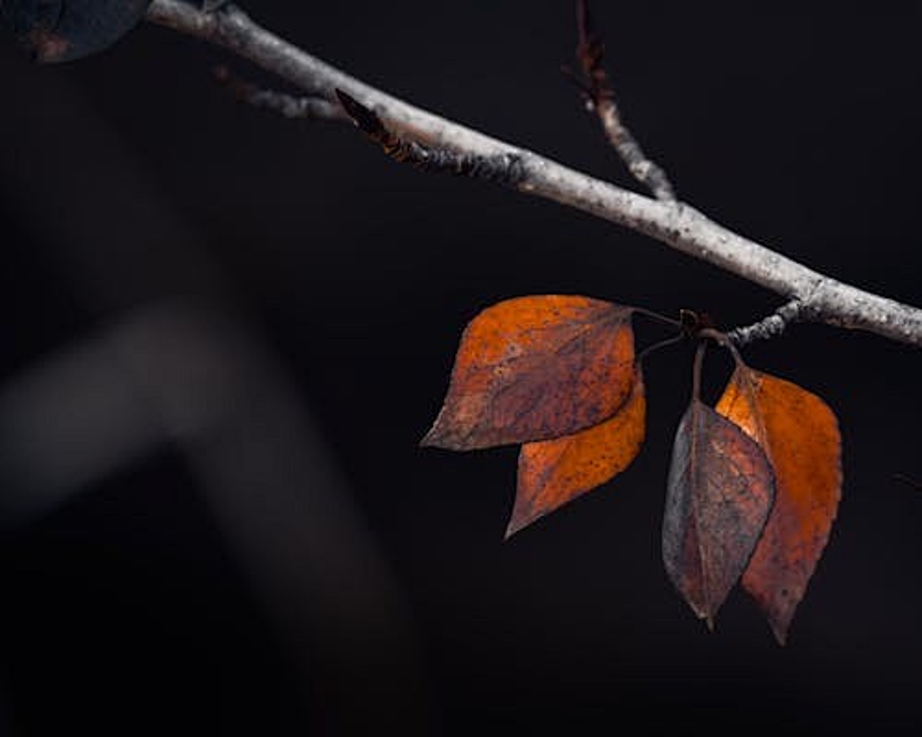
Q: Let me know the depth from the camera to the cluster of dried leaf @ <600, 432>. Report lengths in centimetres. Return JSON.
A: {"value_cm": 36.6}
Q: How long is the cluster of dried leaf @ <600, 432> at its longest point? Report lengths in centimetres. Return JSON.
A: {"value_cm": 7.9}
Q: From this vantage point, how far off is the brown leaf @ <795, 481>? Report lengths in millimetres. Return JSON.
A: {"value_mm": 366}
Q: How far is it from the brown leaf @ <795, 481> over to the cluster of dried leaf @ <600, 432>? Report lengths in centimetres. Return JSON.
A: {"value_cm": 4.0}
